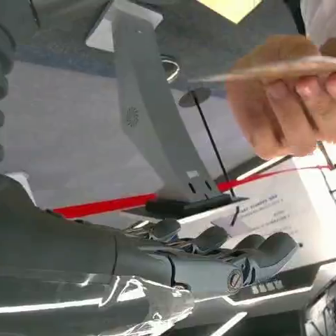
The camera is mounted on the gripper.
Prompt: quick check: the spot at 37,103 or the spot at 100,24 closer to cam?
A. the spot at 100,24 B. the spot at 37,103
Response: A. the spot at 100,24

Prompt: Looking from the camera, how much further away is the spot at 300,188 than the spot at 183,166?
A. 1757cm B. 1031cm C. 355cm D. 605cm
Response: C. 355cm

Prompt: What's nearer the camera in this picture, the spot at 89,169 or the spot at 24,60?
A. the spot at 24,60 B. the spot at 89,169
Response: A. the spot at 24,60

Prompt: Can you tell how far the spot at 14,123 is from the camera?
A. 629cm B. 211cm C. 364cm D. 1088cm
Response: B. 211cm

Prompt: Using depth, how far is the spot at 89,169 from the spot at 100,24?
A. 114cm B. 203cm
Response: B. 203cm

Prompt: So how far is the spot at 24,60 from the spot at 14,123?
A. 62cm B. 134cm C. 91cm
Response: A. 62cm

